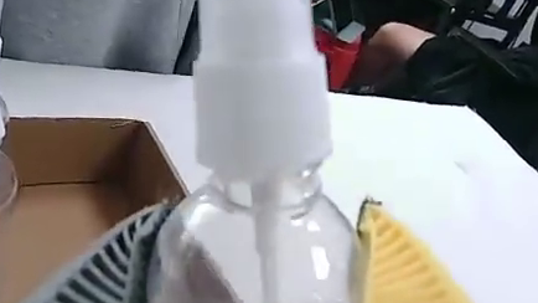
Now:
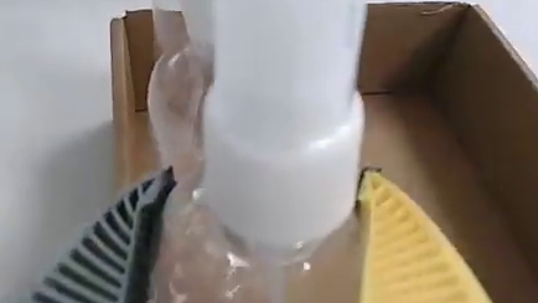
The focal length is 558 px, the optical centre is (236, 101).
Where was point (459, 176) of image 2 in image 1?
hidden
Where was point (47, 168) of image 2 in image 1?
out of view
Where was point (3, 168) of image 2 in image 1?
out of view
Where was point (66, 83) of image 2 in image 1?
out of view
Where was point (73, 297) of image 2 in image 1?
on the gripper
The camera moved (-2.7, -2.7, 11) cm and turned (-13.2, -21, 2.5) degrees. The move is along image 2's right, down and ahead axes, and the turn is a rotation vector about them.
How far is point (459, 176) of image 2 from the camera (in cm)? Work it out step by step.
In image 1: hidden, so can't triangulate
Depth by eye ~ 24.2 cm
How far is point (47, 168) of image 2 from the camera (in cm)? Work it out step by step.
In image 1: out of view, so can't triangulate
Depth by eye ~ 23.3 cm
